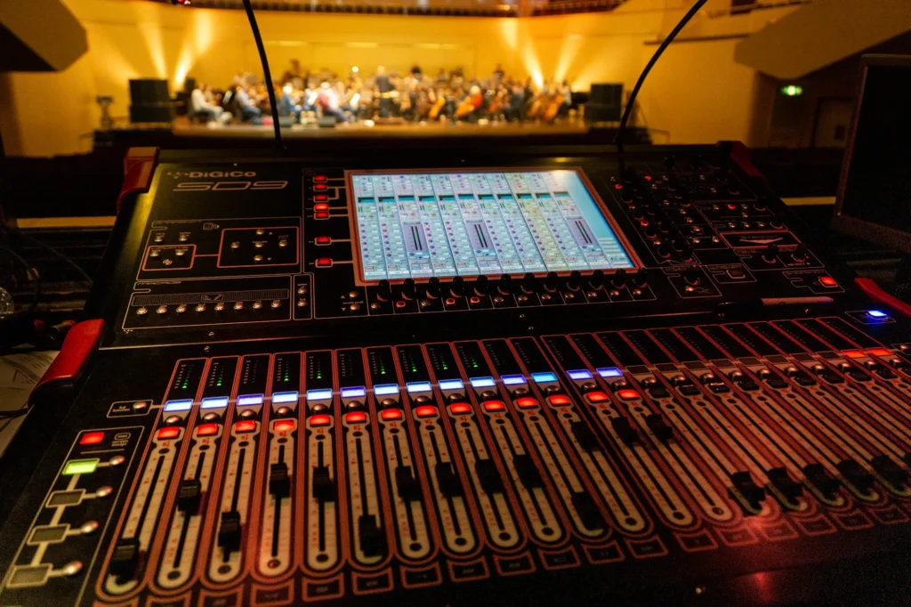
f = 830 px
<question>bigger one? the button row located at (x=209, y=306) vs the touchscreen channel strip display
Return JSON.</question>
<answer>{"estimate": "touchscreen channel strip display"}</answer>
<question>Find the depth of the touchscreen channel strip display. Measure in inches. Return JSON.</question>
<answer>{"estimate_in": 38.1}</answer>
